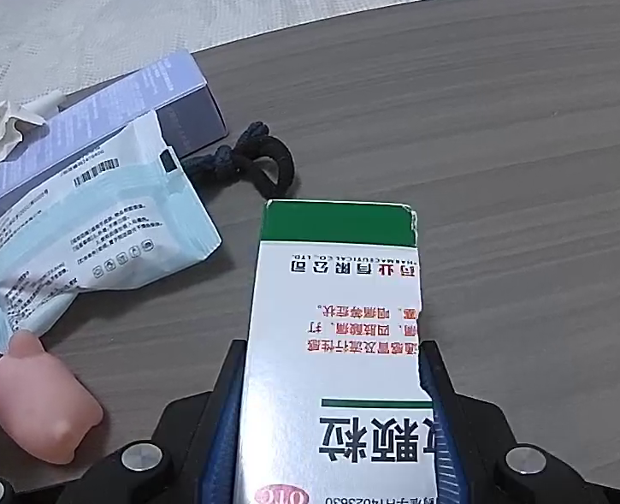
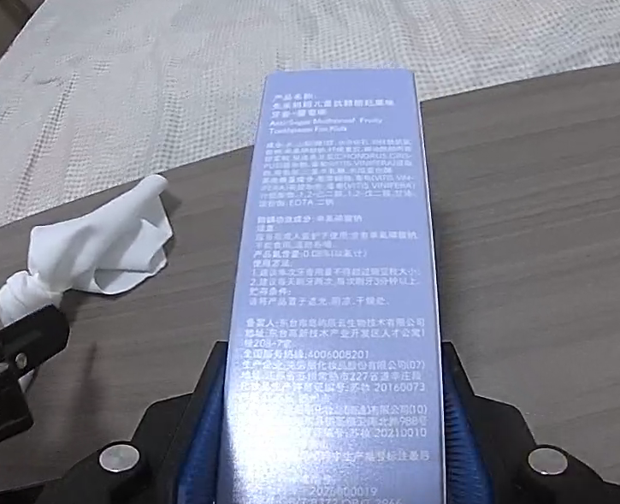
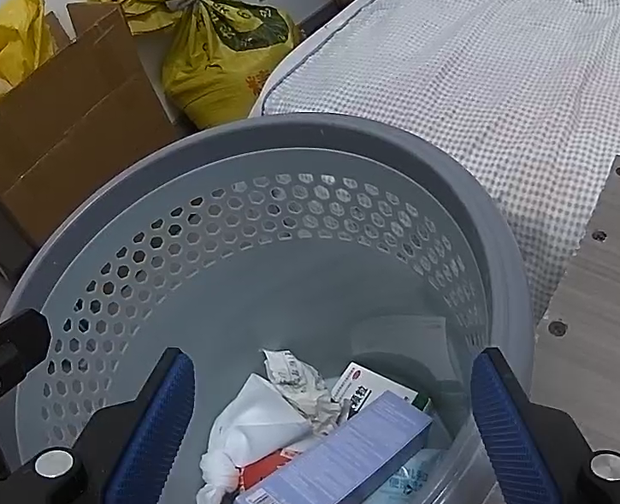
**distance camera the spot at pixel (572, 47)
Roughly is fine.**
47 cm

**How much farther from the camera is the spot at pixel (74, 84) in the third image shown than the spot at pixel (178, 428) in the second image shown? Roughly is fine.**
77 cm

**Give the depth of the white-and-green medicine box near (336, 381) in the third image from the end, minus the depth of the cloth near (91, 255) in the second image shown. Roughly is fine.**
-12 cm

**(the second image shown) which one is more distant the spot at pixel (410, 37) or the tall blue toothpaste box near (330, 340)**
The spot at pixel (410, 37)

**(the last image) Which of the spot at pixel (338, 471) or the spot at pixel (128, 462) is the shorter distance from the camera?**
The spot at pixel (128, 462)

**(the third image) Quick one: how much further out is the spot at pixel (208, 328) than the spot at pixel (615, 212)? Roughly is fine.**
15 cm

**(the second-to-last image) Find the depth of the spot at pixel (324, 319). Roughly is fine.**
11 cm

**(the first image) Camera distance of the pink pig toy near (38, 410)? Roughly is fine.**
14 cm

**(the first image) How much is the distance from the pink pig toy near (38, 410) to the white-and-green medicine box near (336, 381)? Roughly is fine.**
10 cm

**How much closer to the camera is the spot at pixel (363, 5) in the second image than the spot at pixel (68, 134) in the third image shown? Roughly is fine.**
41 cm

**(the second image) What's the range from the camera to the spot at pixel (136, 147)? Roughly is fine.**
46 cm

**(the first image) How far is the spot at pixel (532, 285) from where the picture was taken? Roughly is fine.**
16 cm

